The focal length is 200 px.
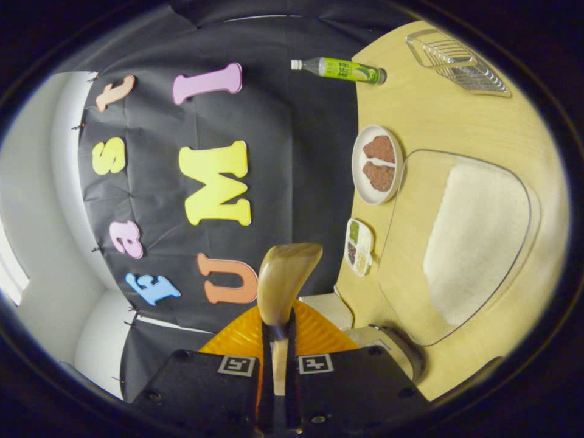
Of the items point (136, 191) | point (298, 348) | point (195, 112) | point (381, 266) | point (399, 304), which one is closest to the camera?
point (298, 348)

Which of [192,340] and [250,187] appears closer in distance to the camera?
[250,187]

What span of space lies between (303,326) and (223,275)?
2.676 feet

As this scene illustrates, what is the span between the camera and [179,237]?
0.752 meters

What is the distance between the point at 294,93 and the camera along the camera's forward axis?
1.882ft

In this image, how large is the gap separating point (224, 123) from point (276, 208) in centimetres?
41.6

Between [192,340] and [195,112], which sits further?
[192,340]

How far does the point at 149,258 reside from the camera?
2.515 feet

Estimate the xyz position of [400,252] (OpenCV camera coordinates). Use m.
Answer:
(0.255, 0.086, 0.401)

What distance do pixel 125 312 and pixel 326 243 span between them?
4.865ft

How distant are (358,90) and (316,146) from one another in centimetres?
28.5

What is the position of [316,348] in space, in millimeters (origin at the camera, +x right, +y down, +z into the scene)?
(13, 65, 69)

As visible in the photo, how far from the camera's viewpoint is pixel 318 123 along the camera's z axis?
2.060ft

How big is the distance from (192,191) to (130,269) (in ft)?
2.171

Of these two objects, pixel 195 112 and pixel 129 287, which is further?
pixel 129 287

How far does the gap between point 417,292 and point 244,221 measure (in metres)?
0.642

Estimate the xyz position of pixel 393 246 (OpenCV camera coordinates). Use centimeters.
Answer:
(25.1, 7.4, 42.9)

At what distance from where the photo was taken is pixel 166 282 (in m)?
0.814

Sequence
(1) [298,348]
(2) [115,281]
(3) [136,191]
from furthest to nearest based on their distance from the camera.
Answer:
(2) [115,281]
(3) [136,191]
(1) [298,348]

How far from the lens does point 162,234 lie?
741 mm

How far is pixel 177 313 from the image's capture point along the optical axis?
2.861 feet

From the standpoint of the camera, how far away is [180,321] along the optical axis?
34.90 inches

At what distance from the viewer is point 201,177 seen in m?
0.683
